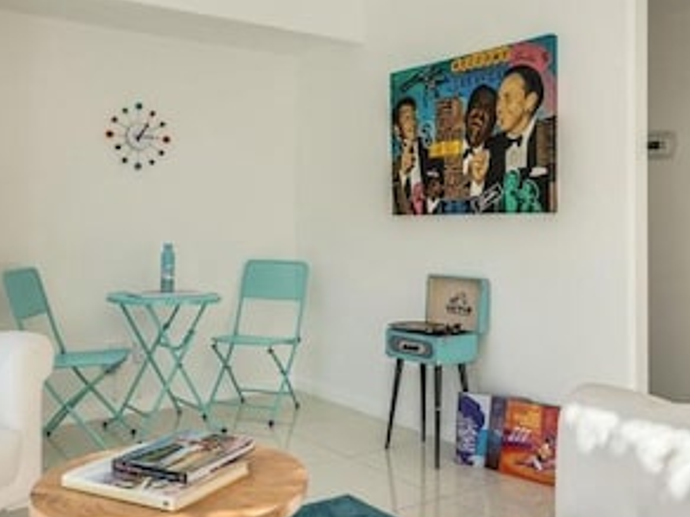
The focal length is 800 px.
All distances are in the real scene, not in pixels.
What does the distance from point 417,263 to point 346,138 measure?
97 centimetres

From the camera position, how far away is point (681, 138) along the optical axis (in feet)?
15.4

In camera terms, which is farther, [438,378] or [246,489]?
[438,378]

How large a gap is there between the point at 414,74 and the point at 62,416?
2552mm

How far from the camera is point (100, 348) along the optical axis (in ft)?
14.9

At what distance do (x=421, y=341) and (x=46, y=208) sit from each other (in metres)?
2.18

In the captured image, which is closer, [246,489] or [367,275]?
[246,489]

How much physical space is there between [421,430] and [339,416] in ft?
1.89

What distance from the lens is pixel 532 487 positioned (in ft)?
11.6

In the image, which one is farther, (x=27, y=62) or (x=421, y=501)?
(x=27, y=62)

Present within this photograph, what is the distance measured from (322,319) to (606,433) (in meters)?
3.25

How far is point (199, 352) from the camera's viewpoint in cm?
495

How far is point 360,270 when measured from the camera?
4737 millimetres

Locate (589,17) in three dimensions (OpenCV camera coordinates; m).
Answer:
(1.03, -1.03, 3.41)

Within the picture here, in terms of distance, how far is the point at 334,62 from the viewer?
16.0 feet

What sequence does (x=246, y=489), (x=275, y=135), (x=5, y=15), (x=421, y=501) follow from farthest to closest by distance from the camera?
1. (x=275, y=135)
2. (x=5, y=15)
3. (x=421, y=501)
4. (x=246, y=489)

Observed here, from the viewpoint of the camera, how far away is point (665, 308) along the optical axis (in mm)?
4801

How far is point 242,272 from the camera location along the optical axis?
5.10m

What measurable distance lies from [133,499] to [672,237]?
3828 millimetres

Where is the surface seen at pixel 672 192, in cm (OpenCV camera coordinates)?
(190, -39, 477)

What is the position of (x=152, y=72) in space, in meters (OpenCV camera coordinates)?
(-1.16, -1.12, 4.66)

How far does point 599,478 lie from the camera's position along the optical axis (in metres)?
1.89

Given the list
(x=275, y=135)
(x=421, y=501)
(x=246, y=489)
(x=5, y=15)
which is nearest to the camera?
(x=246, y=489)
